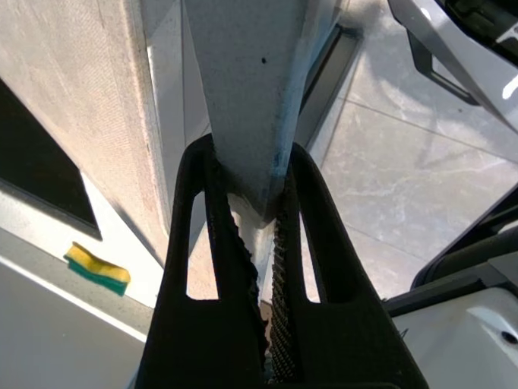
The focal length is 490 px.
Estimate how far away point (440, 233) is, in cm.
174.5
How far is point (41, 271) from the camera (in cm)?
80.1
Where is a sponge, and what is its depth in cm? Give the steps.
Position in the image: (91, 267)
Edge pixels: (66, 253), (127, 284)
Size in pixels = √((127 − 66)² + (284 − 253)²) = 68 px
Real size ≈ 9.8 cm
Depth = focal length × real size ÷ size in pixels = 490 × 9.8 ÷ 68 = 70.6 cm
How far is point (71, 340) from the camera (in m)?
0.767
